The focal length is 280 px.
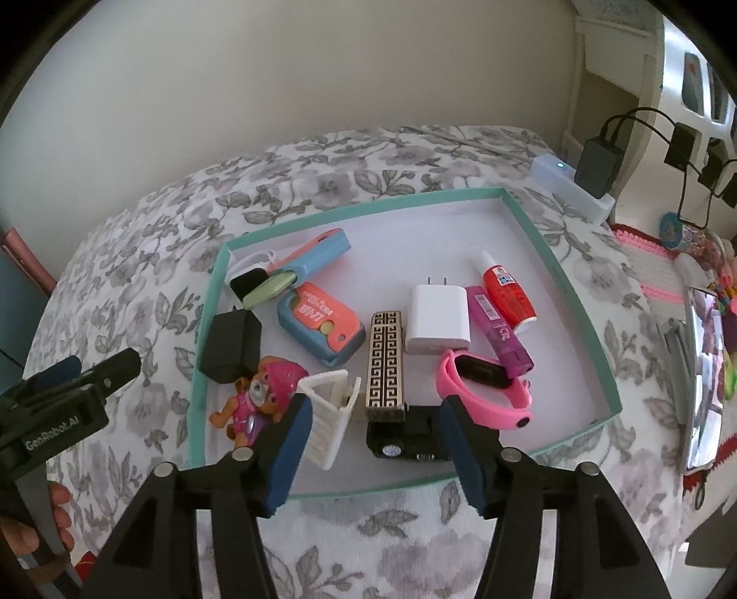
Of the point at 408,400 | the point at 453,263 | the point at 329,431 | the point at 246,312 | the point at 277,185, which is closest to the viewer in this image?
the point at 329,431

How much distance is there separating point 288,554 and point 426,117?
24.38 inches

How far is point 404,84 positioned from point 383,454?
0.540m

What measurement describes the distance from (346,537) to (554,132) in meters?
0.695

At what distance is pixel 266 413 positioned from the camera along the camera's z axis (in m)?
0.169

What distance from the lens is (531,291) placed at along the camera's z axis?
21.0cm

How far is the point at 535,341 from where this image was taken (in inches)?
7.44

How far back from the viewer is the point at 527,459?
0.230ft

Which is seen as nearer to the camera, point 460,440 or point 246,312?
point 460,440

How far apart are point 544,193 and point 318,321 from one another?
1.006ft

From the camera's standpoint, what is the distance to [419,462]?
16.2 centimetres

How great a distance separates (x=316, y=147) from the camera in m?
0.396

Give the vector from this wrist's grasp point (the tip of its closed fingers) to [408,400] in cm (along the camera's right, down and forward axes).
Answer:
(2.2, 1.4, 5.3)

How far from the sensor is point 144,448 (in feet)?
0.608

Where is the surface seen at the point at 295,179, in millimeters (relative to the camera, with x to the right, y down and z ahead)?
(-102, -188, 325)

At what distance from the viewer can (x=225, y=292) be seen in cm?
24.5

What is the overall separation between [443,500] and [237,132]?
2.135 feet

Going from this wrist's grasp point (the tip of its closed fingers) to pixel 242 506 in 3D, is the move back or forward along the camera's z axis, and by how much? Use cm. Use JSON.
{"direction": "back", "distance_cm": 7.5}

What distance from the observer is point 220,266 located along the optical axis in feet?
0.801

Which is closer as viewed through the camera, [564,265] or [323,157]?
[564,265]

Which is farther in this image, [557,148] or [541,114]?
[557,148]

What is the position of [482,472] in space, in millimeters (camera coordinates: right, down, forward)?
(31, 42, 69)

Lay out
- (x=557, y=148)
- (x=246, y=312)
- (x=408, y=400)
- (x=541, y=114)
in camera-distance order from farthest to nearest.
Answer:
(x=557, y=148) → (x=541, y=114) → (x=246, y=312) → (x=408, y=400)

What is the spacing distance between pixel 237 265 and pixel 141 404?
0.179 meters

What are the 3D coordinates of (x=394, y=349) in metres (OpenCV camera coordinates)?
(0.013, 0.015, 0.173)

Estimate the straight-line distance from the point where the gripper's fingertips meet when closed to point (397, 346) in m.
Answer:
0.052

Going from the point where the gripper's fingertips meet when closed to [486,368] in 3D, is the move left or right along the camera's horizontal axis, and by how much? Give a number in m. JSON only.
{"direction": "right", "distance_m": 0.070}
